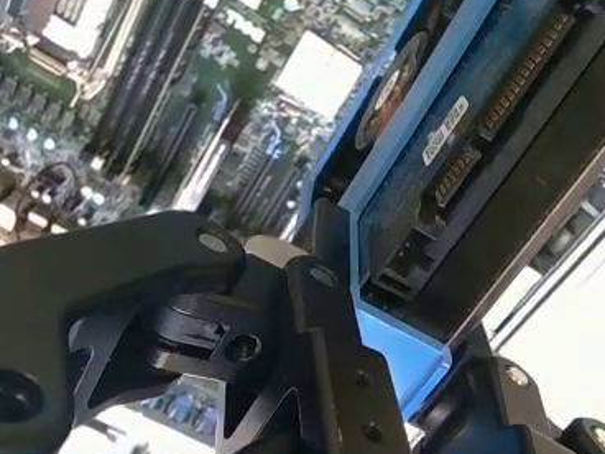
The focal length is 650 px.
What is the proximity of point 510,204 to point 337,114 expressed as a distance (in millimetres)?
350

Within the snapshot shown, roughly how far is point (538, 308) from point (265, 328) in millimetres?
272

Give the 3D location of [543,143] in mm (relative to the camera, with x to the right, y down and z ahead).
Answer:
(43, -15, 113)

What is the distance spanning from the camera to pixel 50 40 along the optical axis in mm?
460

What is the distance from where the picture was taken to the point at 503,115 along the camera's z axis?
117mm

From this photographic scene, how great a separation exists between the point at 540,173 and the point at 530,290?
0.243 m

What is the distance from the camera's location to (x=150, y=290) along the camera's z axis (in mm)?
94

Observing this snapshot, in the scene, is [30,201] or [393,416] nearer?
[393,416]

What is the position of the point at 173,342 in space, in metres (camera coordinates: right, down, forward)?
(-0.020, 0.018, 0.103)

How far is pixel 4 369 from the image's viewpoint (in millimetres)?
70

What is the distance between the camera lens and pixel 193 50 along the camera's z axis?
45.2 centimetres

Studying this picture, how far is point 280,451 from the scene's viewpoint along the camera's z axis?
8.1 cm

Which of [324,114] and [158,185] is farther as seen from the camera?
[158,185]

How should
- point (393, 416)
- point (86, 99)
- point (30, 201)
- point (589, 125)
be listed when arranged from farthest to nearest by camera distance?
point (30, 201) > point (86, 99) > point (589, 125) > point (393, 416)

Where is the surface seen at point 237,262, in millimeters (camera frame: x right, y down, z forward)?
(-10, 6, 107)

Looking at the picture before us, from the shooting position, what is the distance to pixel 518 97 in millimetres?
115

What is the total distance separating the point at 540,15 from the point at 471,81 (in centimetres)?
1.9

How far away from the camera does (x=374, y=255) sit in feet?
0.436

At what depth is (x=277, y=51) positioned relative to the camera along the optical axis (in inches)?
17.61

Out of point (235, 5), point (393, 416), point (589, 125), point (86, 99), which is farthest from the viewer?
point (86, 99)

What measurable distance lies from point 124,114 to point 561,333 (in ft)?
1.278

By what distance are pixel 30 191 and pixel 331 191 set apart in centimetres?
38.5

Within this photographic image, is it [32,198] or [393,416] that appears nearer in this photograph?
[393,416]
